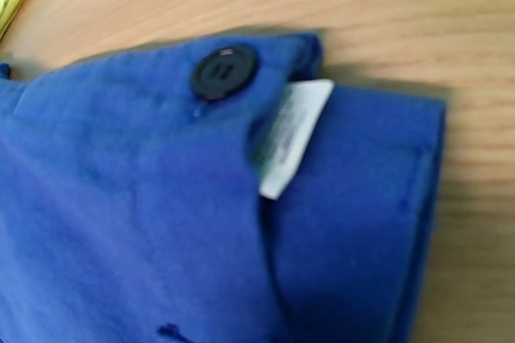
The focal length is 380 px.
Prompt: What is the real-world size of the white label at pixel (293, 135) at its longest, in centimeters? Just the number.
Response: 3.4

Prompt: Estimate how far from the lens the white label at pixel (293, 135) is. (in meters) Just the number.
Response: 0.095

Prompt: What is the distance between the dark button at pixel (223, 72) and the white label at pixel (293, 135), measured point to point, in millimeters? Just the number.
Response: 29

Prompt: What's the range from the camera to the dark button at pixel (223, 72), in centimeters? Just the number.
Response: 10.2

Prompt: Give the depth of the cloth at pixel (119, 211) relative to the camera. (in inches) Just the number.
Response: 4.5

